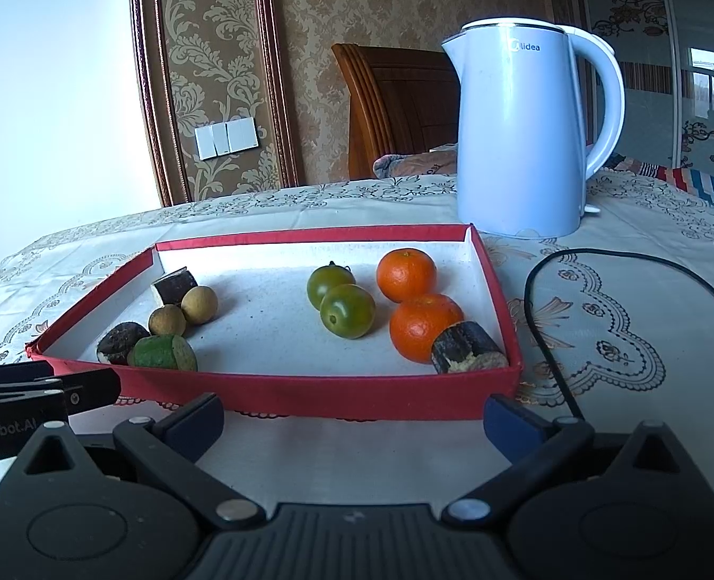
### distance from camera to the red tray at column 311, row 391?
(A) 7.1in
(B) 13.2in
(A) 7.1in

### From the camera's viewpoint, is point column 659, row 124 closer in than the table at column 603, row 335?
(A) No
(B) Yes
(A) No

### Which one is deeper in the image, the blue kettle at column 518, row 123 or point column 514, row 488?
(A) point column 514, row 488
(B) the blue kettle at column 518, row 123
(B) the blue kettle at column 518, row 123

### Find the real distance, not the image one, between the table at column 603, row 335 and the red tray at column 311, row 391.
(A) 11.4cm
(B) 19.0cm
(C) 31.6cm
(B) 19.0cm

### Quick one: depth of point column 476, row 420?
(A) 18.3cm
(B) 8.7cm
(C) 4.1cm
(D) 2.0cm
(A) 18.3cm

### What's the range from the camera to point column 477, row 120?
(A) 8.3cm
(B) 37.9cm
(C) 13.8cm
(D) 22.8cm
(B) 37.9cm

